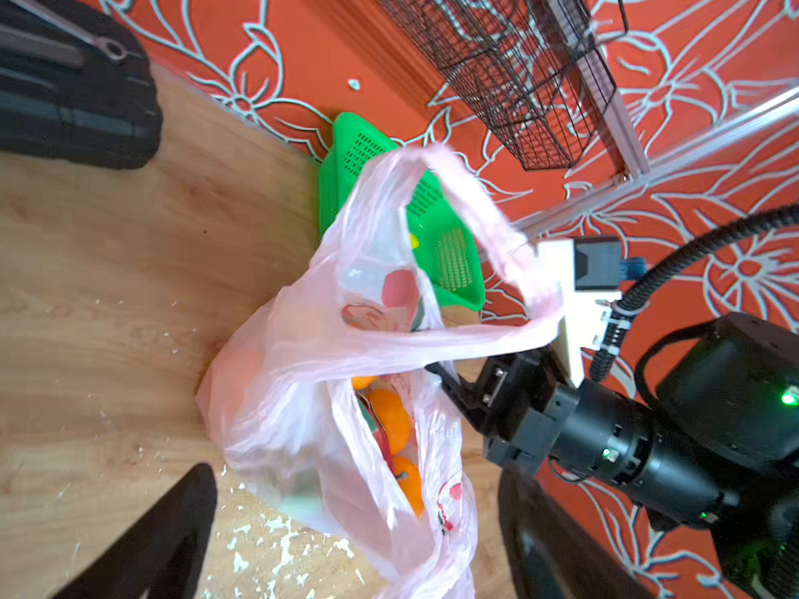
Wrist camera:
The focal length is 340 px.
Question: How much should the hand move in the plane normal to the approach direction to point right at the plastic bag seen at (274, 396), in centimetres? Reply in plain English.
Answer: The sideways and vertical offset from the gripper's axis to the plastic bag seen at (274, 396) is 4.8 cm to the left and 6.3 cm down.

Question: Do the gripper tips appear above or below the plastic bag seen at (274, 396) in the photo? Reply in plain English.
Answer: The gripper tips appear below the plastic bag seen at (274, 396) in the photo.

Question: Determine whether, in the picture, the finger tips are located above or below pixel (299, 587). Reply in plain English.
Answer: The finger tips appear above pixel (299, 587) in the picture.

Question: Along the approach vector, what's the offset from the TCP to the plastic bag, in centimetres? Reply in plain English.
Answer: Only counting the approach direction, the plastic bag is forward of the fingertip plane by 10.0 cm.

